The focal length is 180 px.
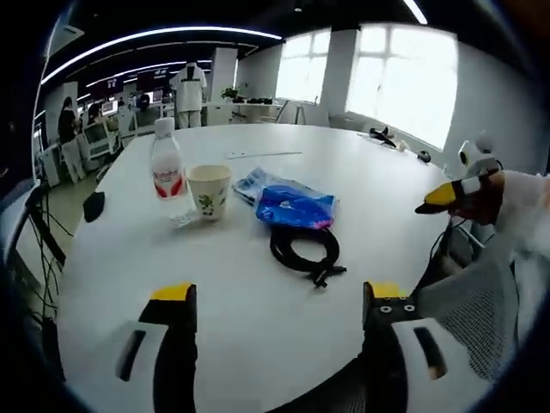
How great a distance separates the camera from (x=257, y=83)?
4799mm

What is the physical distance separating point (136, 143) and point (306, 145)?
0.86 metres

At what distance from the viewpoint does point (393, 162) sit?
85.0 cm

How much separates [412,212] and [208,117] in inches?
125.54

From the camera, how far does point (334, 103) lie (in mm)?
2751

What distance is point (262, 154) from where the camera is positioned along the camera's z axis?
60.1 cm

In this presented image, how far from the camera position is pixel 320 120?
164.3 cm

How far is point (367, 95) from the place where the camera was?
7.268ft

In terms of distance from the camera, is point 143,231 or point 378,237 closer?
point 143,231

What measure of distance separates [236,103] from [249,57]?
3.87 m

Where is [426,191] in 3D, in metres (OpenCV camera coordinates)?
(0.621, -0.059, 0.584)

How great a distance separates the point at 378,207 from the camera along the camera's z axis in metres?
0.41

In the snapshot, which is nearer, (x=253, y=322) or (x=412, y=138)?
(x=253, y=322)

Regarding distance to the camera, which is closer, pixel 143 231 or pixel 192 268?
pixel 192 268

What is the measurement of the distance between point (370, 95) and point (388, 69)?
0.56 meters

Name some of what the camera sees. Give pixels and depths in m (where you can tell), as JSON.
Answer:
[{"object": "black computer mouse", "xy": [93, 205]}, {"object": "round white table", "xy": [258, 292], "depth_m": 0.207}, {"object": "paper cup", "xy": [209, 189], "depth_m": 0.260}, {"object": "blue plastic packet", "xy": [292, 205], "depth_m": 0.317}, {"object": "mesh chair", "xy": [481, 292]}, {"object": "red label", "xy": [169, 184], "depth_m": 0.223}]

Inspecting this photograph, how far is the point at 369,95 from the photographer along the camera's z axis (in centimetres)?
219.3

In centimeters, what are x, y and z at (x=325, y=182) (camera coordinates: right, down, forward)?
(12.2, -6.1, 48.2)
